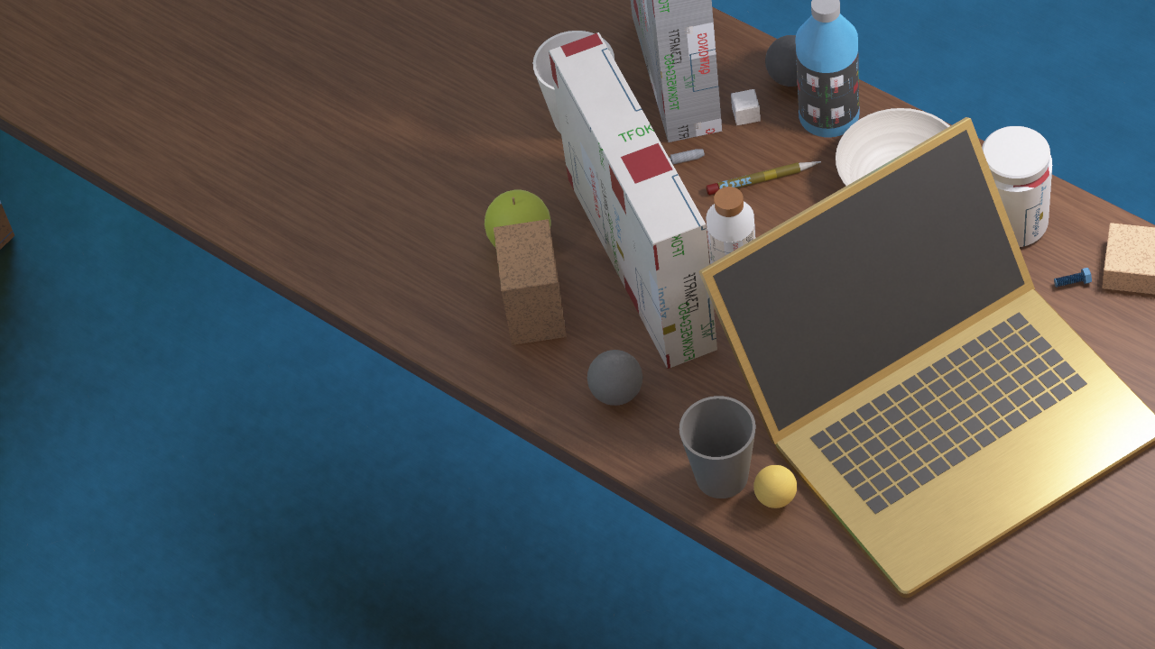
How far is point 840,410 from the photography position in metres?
2.84

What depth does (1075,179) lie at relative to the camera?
3.92 m

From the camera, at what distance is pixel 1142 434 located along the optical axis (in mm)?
2786

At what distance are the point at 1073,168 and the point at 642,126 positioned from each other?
128.2cm

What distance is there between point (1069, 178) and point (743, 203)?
1.16 metres

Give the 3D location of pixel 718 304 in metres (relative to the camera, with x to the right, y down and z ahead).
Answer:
(0.139, -0.020, 2.762)

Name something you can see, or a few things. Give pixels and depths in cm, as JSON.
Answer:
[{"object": "block", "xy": [745, 107], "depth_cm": 306.2}, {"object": "laptop", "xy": [920, 364], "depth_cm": 286.0}]

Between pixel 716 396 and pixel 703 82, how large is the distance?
409mm

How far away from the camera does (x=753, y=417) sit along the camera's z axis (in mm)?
2748

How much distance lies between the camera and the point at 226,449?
12.418 feet

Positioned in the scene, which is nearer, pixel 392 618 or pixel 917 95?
pixel 392 618

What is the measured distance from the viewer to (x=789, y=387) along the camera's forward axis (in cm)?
281.2

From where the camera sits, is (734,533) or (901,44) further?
(901,44)

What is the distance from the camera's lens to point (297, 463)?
12.338 ft

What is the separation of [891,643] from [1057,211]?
552mm

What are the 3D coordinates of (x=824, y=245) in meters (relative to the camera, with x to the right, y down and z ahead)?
(0.246, -0.079, 2.794)

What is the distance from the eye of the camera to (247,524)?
371.1 centimetres

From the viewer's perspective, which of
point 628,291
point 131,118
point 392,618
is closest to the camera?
point 628,291
